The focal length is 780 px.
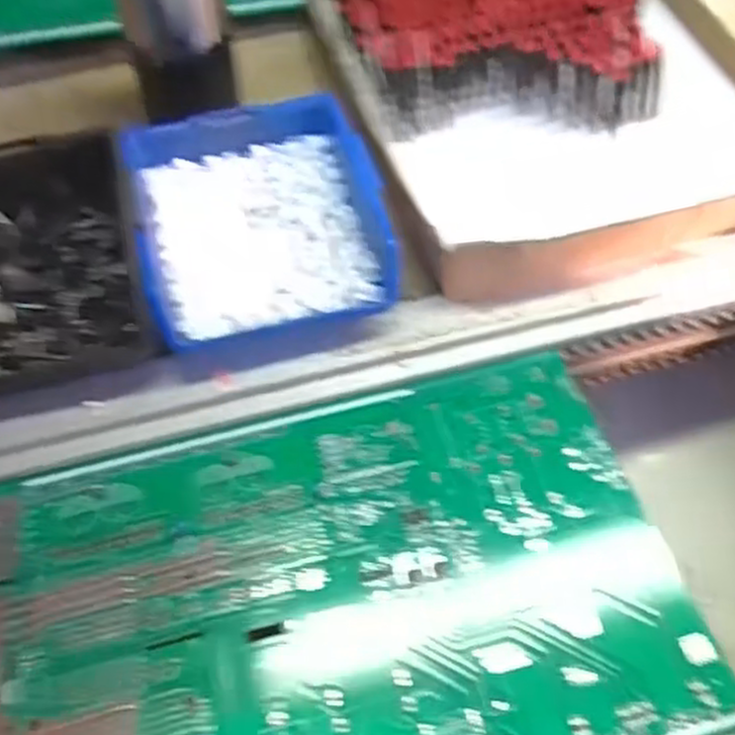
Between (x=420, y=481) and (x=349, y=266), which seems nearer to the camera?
(x=420, y=481)

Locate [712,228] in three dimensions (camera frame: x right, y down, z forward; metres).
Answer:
(0.187, -0.075, 0.422)

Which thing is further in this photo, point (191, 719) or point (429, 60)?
point (429, 60)

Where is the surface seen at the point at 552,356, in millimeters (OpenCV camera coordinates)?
(95, -6, 403)

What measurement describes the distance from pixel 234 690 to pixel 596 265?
274 mm

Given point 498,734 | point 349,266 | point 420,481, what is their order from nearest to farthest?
point 498,734 < point 420,481 < point 349,266

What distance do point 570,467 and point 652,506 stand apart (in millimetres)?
124

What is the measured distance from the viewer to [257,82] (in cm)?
55.6

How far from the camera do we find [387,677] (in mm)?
307

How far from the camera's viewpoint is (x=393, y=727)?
0.29 m

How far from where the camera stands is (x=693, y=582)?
1.422 ft

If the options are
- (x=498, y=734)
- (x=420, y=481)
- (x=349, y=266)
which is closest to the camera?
(x=498, y=734)

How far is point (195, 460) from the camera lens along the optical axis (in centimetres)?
36.4

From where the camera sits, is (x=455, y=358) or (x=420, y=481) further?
(x=455, y=358)

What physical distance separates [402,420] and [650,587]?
131mm

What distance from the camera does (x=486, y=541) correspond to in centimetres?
34.0

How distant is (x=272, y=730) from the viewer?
293mm

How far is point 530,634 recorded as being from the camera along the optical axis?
31.7 centimetres

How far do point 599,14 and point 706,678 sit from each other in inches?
13.81

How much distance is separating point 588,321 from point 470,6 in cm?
19.9

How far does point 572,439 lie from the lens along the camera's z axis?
0.37 metres

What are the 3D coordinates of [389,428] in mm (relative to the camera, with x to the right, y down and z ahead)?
(10, 29, 374)

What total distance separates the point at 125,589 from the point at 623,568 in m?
0.21
